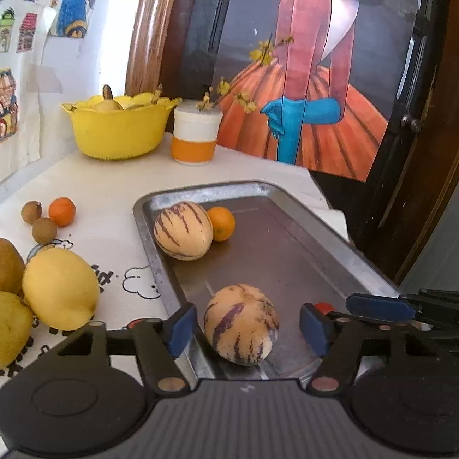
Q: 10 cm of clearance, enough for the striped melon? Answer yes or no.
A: Yes.
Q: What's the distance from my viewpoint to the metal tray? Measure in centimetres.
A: 29.2 cm.
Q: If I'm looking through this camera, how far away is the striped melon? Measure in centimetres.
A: 14.5 cm.
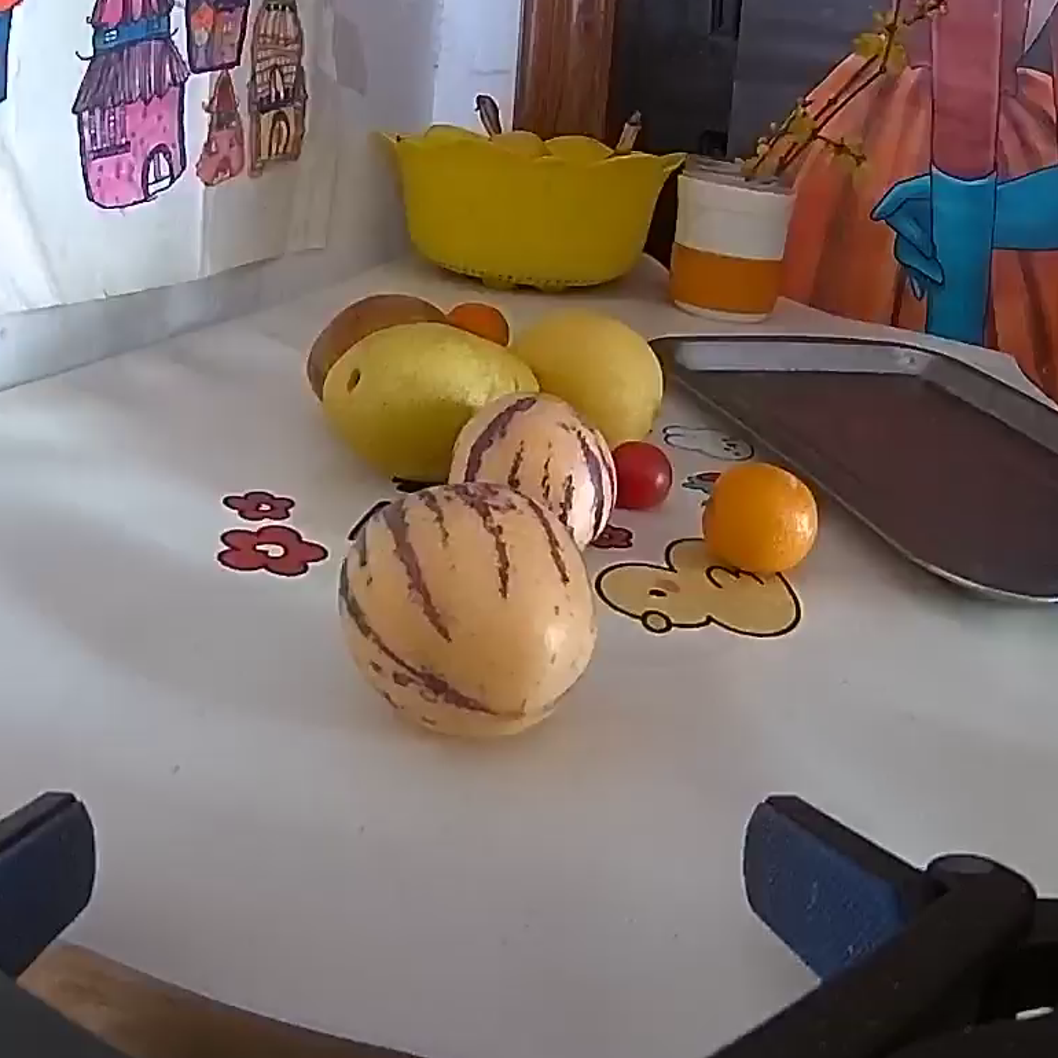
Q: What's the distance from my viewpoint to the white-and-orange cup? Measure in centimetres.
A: 63.4 cm.
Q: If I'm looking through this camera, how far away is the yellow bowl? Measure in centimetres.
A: 61.7 cm.
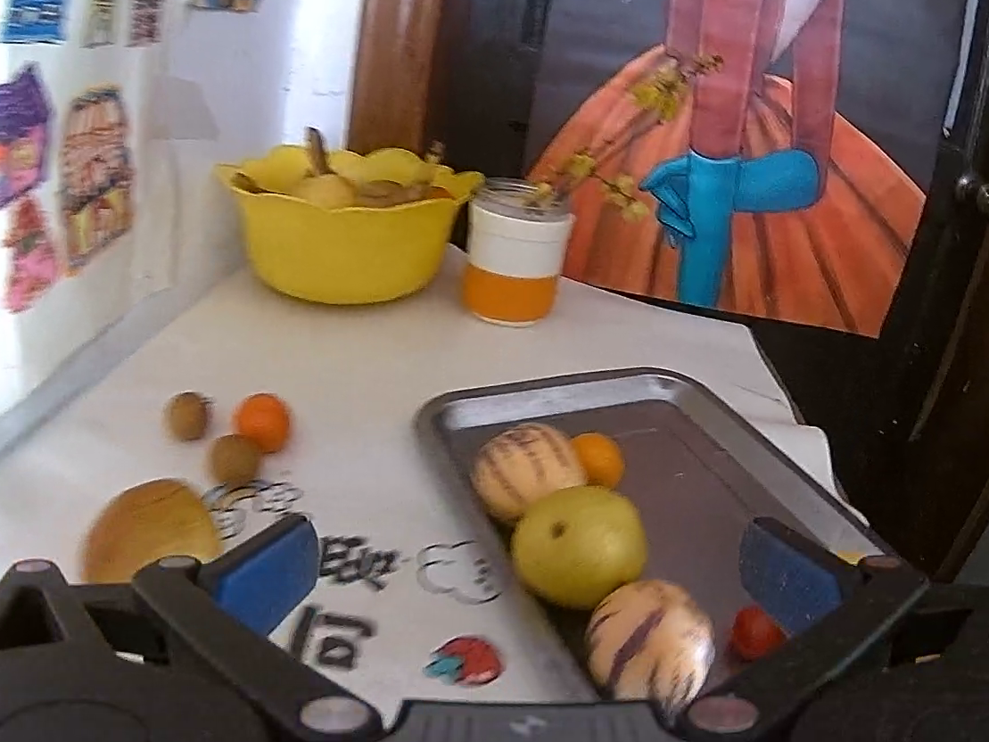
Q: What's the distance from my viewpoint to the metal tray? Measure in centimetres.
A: 40.5 cm.
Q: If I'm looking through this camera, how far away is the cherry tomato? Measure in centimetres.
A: 25.4 cm.
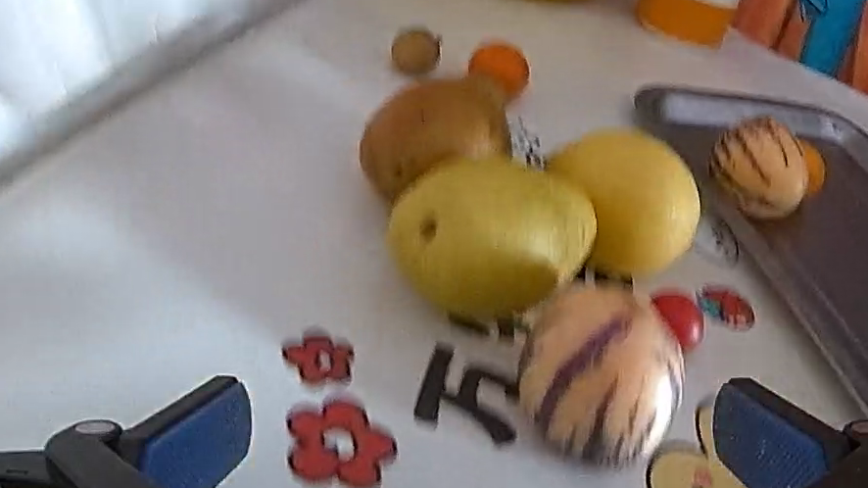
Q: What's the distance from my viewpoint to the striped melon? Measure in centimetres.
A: 18.8 cm.
